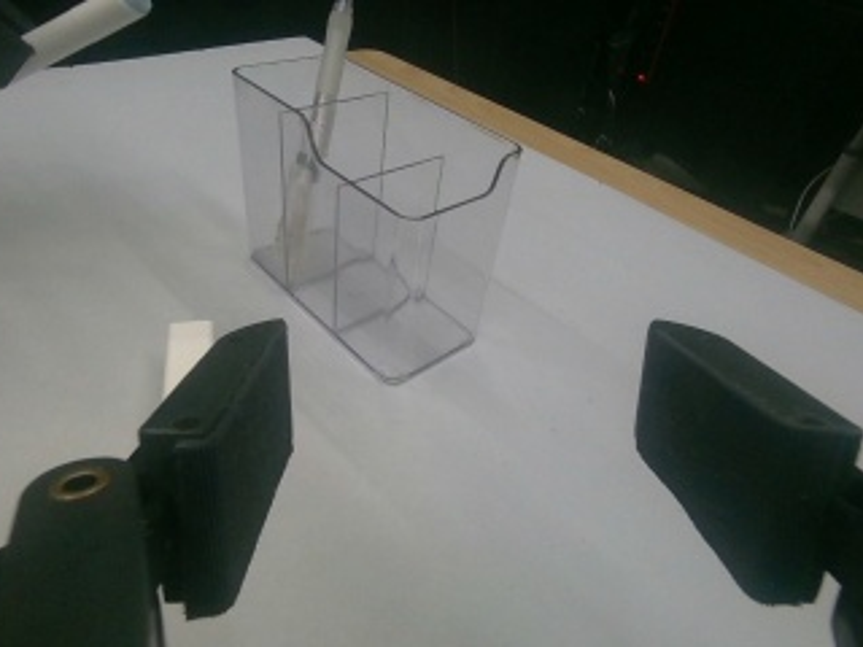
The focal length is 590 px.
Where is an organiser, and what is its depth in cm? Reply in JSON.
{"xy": [343, 225], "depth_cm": 23.8}
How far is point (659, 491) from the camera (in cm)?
23.6
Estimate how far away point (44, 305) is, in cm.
28.0
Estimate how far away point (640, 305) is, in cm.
33.5
